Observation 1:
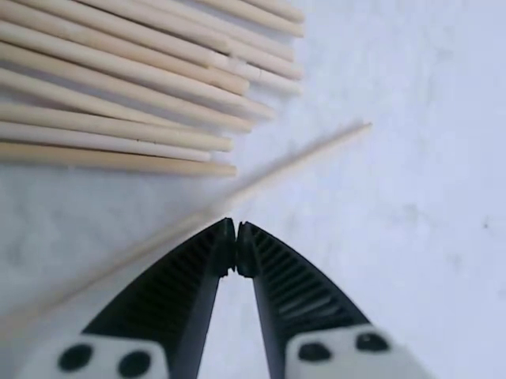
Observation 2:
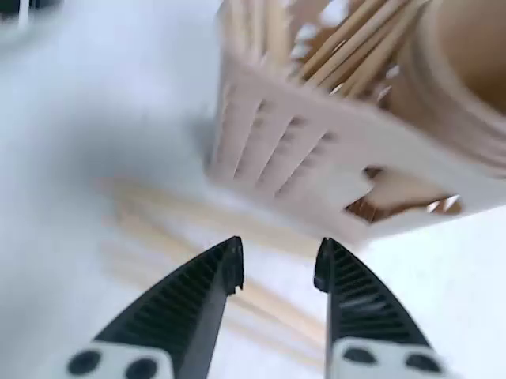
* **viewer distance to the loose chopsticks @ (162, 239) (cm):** 27.7
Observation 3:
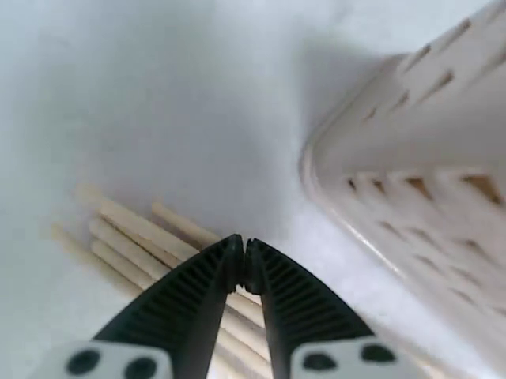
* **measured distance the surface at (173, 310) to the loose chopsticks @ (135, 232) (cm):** 6.0
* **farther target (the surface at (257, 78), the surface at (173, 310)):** surface at (257, 78)
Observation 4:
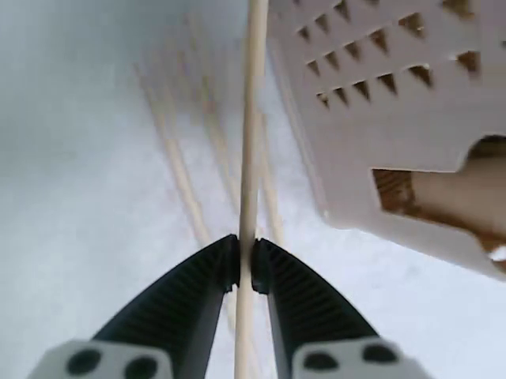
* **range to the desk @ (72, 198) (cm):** 19.2
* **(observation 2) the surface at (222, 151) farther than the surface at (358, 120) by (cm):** 8.8
